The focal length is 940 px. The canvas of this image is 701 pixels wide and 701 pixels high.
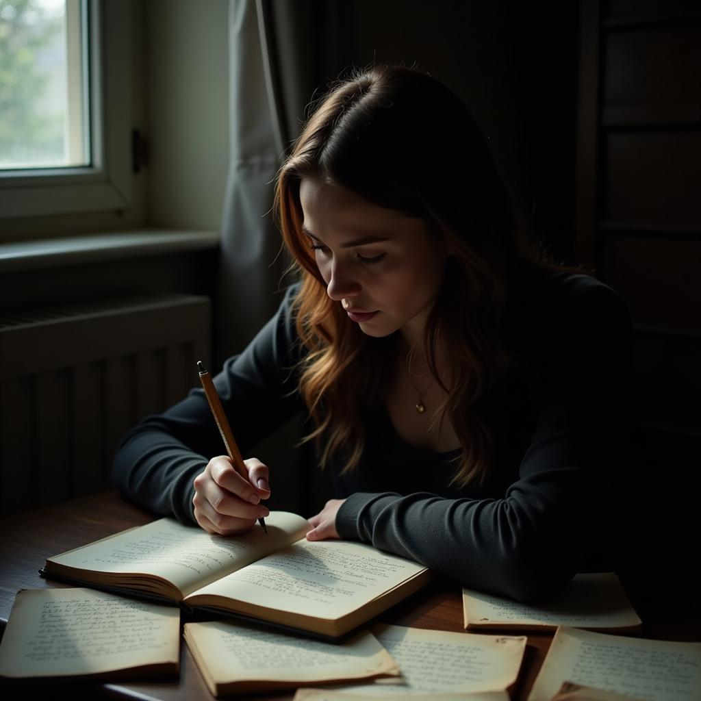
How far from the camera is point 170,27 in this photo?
219cm

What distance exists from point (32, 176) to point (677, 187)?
1.48 metres

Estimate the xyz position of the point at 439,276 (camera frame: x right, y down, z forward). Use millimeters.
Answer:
(128, -107, 1351)

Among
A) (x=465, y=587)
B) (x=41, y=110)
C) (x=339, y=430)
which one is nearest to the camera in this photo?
(x=465, y=587)

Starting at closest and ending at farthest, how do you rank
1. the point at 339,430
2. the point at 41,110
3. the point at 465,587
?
the point at 465,587 → the point at 339,430 → the point at 41,110

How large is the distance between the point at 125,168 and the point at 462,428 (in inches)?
47.2

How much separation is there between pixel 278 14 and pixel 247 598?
1.28m

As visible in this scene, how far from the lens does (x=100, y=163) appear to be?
2135 millimetres

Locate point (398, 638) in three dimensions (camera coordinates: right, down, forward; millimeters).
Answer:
(50, 299, 978)

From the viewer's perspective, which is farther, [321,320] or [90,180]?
[90,180]

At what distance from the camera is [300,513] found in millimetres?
2170

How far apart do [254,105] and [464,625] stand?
51.7 inches

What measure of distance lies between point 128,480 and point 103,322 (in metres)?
0.45

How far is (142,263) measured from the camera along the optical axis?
6.68ft

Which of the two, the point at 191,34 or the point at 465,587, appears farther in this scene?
the point at 191,34

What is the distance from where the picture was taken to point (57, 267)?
1832 millimetres

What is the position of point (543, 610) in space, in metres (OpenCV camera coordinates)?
(0.22, 0.29, 1.05)

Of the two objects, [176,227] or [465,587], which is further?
[176,227]

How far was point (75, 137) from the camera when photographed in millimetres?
2098

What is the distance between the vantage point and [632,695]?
0.86 metres

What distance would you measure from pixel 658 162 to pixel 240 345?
3.62 ft

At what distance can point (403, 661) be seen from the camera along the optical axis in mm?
927

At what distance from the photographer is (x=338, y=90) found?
1.34 metres
